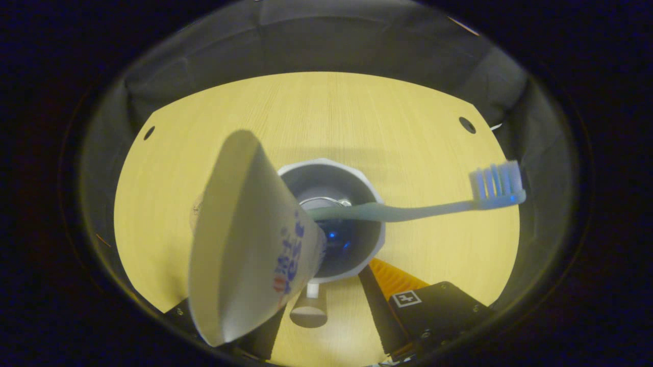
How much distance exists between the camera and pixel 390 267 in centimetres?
11.3

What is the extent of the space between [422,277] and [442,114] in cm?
34.5

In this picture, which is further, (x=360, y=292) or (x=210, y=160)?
(x=210, y=160)

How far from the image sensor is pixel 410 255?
0.16m

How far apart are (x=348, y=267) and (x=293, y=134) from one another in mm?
198

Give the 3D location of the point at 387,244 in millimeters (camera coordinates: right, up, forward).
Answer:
(69, -74, 168)

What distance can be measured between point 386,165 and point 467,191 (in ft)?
0.50

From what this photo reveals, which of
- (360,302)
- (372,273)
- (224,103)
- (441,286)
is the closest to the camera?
(441,286)

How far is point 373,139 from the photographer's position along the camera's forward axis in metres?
0.21

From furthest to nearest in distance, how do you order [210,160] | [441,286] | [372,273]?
[210,160] → [372,273] → [441,286]

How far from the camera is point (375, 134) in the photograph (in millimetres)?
219

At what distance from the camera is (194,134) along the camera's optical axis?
21.1 cm

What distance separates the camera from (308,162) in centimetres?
9.2

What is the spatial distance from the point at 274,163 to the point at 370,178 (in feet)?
0.40

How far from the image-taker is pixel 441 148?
0.709 feet

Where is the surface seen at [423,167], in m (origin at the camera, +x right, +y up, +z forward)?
(0.136, 0.033, 0.202)

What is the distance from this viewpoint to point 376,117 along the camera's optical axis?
0.23 meters

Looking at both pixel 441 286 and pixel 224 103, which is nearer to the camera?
pixel 441 286

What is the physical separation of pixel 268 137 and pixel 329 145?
0.09 meters

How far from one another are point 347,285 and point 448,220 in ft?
0.54

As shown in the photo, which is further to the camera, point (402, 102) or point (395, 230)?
point (402, 102)

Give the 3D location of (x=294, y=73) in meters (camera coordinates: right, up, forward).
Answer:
(-0.074, 0.295, 0.279)

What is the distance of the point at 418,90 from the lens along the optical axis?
27.7 centimetres
